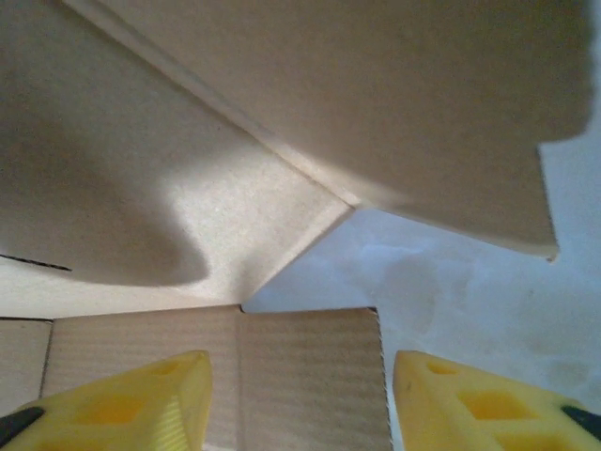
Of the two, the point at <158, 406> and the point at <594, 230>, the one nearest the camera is the point at <158, 406>.
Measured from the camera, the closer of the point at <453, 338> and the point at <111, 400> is the point at <111, 400>.
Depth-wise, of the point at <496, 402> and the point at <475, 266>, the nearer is the point at <496, 402>.
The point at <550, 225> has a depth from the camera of 11.2 centimetres.
